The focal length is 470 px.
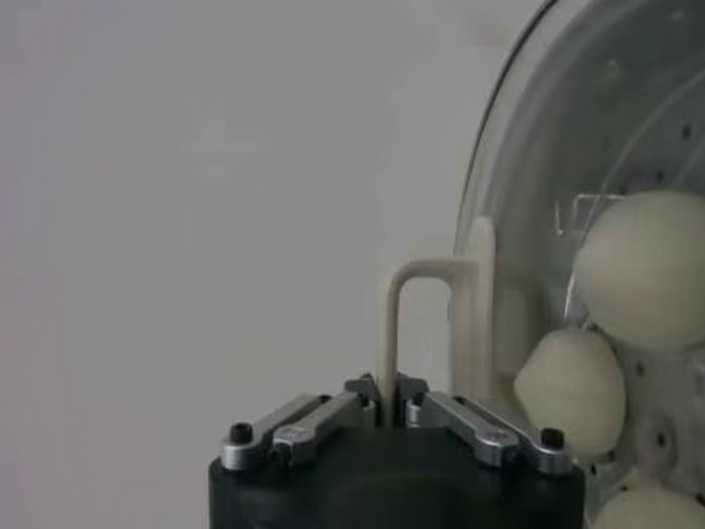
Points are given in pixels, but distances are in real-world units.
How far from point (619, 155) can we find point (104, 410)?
0.490 metres

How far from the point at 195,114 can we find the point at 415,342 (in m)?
0.339

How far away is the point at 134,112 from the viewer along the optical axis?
1.615 feet

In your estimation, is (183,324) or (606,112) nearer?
(606,112)

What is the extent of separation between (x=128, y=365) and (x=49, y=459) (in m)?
0.112

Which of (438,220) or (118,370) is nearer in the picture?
(118,370)

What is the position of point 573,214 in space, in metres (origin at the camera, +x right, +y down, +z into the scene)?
(0.140, -0.031, 0.294)

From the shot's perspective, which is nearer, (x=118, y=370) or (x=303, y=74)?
(x=118, y=370)

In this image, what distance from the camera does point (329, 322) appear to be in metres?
0.505

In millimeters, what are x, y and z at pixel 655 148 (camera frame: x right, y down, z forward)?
(168, -64, 255)

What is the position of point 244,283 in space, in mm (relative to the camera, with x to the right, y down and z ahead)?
(-112, 20, 496)

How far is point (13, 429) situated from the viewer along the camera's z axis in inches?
17.85

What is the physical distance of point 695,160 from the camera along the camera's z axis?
0.775 ft

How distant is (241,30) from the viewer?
20.26 inches

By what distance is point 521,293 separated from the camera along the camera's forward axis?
318 millimetres

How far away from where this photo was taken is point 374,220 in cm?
51.7

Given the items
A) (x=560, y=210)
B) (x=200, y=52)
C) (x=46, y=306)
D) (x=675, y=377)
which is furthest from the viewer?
(x=200, y=52)

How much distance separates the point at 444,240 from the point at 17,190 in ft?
1.429

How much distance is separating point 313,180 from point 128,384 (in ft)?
0.916

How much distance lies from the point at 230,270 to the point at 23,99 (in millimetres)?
263

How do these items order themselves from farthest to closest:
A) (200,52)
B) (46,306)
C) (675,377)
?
(200,52)
(46,306)
(675,377)

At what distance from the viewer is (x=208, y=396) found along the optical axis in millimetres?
483

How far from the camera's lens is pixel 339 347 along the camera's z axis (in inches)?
19.87
